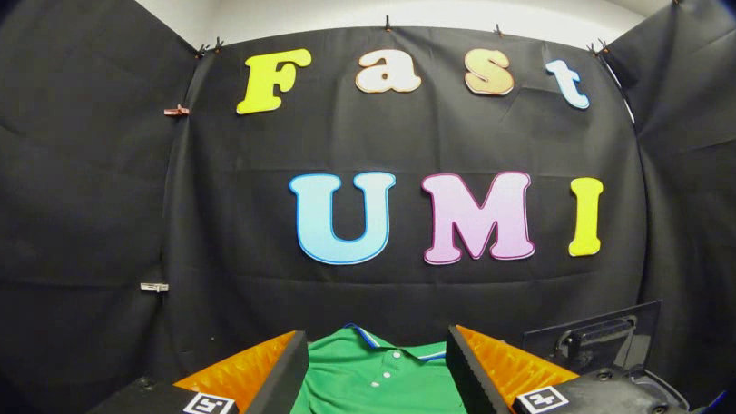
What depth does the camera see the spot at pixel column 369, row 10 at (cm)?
about 103.7 cm
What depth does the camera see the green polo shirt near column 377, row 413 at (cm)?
about 19.7 cm
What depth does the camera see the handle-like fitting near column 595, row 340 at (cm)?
about 34.2 cm
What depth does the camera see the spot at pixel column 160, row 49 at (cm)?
about 72.9 cm
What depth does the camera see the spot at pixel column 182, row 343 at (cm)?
about 76.5 cm
